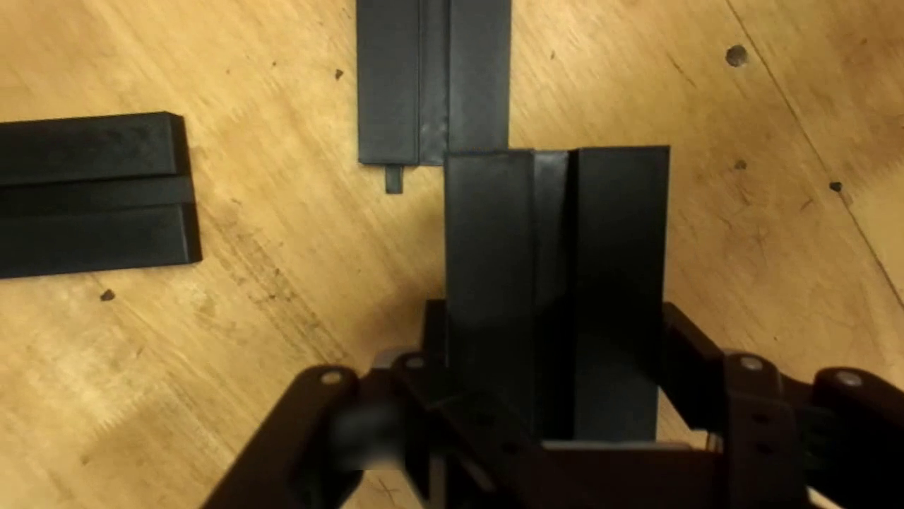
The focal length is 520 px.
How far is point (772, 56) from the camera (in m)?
0.24
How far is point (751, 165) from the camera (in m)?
0.24
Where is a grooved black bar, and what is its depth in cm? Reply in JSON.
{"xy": [384, 143], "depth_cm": 22.1}
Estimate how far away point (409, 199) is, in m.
0.23
